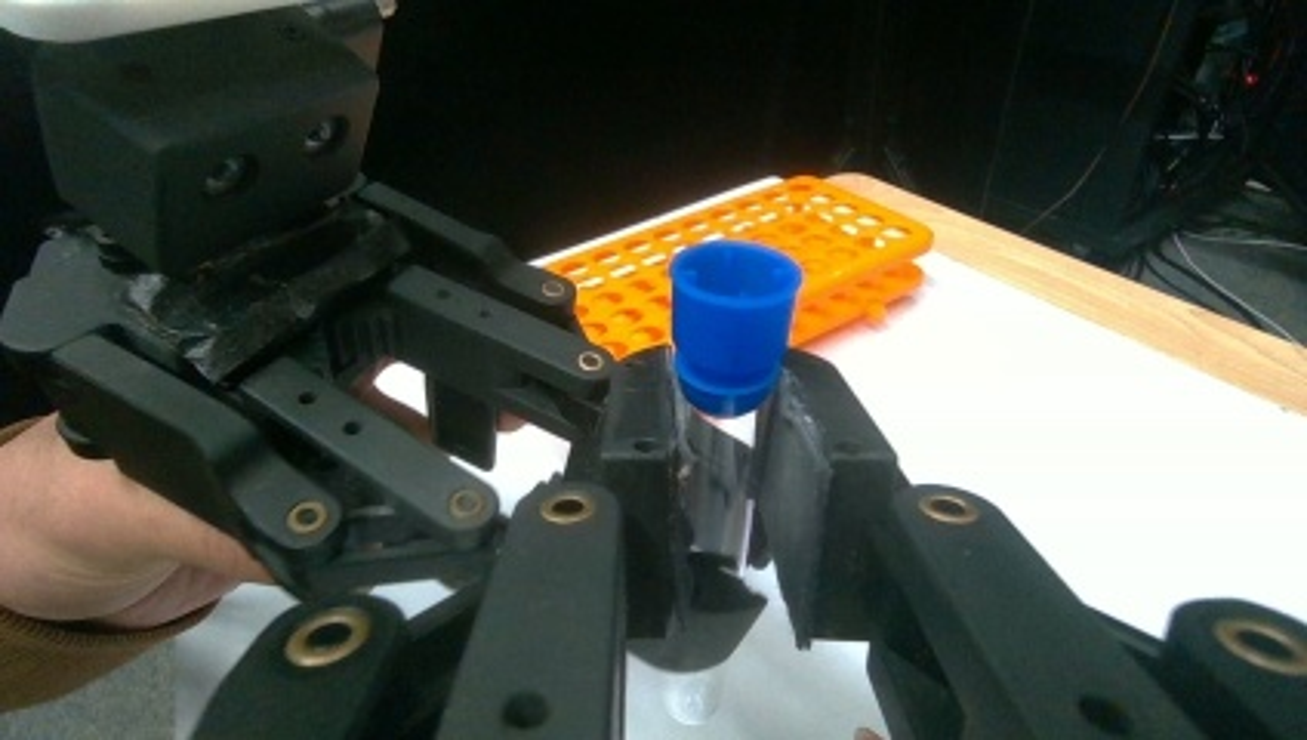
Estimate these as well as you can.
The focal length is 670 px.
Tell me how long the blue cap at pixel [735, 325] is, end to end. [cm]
1.9 cm
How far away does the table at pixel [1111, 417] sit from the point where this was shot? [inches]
13.3 in
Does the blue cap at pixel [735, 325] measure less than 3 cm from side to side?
yes
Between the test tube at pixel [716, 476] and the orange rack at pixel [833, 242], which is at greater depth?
the orange rack
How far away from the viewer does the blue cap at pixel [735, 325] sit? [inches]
2.6 in
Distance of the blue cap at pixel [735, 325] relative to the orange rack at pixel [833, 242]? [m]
0.366 m
